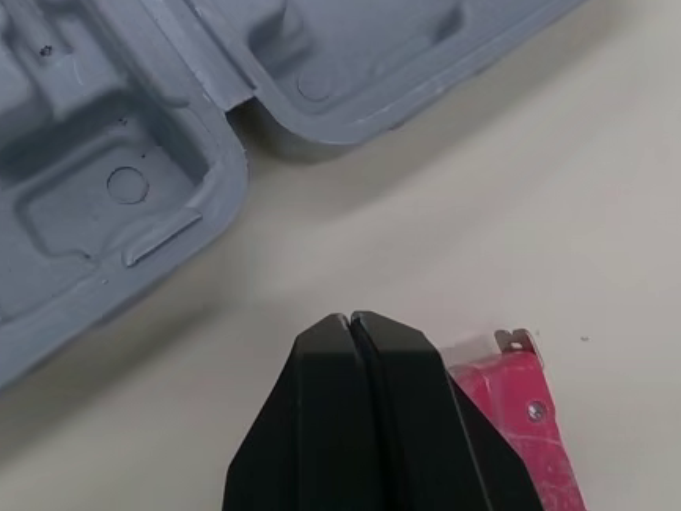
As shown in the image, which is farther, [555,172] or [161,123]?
[555,172]

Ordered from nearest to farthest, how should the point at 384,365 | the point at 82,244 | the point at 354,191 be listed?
the point at 384,365
the point at 82,244
the point at 354,191

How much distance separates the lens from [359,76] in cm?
13.7

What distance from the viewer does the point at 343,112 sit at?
127mm

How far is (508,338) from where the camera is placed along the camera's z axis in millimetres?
138

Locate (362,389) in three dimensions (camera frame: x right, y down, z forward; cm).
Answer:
(0.2, 1.6, 7.1)

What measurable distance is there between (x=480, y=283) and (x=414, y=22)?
0.204 feet

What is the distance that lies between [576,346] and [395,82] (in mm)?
73

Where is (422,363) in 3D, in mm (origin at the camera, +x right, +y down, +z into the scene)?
(10, 13, 75)

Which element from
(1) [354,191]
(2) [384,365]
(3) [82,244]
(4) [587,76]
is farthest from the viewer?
(4) [587,76]

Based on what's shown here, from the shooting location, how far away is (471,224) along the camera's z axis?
143 millimetres

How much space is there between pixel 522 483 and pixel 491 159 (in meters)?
0.098

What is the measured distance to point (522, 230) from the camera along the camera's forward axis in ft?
0.483

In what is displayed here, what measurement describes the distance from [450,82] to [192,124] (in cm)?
5.4

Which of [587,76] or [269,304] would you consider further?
[587,76]

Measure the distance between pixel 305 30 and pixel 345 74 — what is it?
0.042 feet

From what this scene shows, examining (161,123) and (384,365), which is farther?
(161,123)

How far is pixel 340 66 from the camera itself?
0.448 feet

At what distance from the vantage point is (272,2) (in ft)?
0.419

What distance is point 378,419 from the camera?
0.068 metres

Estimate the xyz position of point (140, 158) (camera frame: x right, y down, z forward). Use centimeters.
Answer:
(-3.9, -1.9, 11.9)

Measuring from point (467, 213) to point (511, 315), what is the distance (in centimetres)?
2.5

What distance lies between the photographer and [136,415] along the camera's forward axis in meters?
0.112
